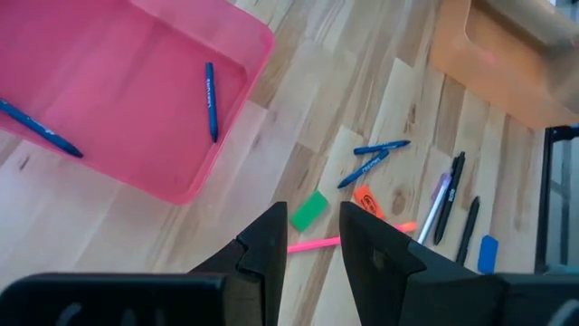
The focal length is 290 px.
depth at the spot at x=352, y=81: 38.4 centimeters.
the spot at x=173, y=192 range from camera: 28.0 centimeters.
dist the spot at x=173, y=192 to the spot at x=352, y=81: 25.8 centimeters.
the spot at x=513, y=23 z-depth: 51.0 centimeters.
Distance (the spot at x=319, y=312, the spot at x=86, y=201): 24.7 centimeters.
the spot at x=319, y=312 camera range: 30.3 centimeters.
